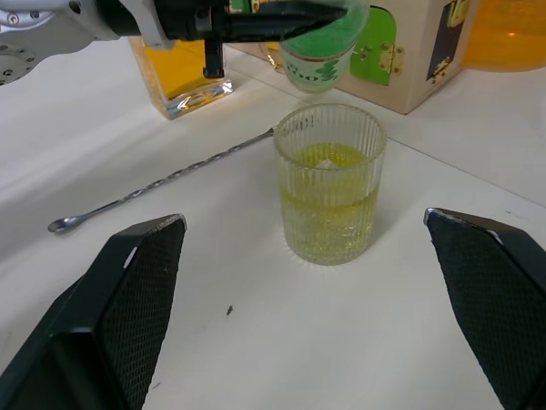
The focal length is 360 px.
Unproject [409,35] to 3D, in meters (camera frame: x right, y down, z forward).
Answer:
(0.123, -0.154, 0.322)

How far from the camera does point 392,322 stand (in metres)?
0.235

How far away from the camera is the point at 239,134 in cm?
38.6

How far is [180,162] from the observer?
14.21 inches

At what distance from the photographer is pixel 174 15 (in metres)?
0.224

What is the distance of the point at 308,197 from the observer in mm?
216

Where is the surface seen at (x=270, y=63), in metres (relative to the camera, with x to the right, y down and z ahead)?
(-0.004, -0.192, 0.482)

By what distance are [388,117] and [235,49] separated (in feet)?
0.874

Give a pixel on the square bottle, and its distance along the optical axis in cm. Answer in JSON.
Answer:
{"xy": [176, 74], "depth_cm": 38.9}

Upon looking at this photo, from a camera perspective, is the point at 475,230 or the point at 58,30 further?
the point at 58,30

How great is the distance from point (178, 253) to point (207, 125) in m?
0.327

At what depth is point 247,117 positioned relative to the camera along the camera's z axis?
0.408m

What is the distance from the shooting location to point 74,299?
0.060 meters

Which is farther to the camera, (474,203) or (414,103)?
(414,103)

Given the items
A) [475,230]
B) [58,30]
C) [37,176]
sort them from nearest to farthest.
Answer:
[475,230]
[58,30]
[37,176]

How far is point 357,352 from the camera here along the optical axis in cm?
22.4

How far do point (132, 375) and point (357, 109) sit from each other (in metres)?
0.206

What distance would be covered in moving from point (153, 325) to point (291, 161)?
14.3cm
